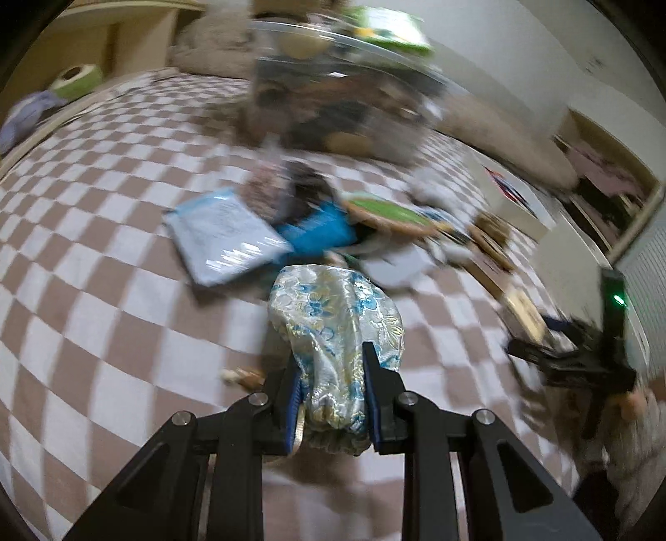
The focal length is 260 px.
Tell me if the pale blue packet at column 225, row 237 is farther away than the spot at pixel column 402, row 399. True or false?
Answer: True.
How far is the spot at pixel column 335, row 148 from where the picture was taken? Give it in inches.
Answer: The estimated depth of the spot at pixel column 335, row 148 from the camera is 15.1 inches.
Distance from the spot at pixel column 335, row 148 to the pale blue packet at column 225, row 237? Give it in inches.
Answer: distance from the pale blue packet at column 225, row 237 to the spot at pixel column 335, row 148 is roughly 11.9 inches
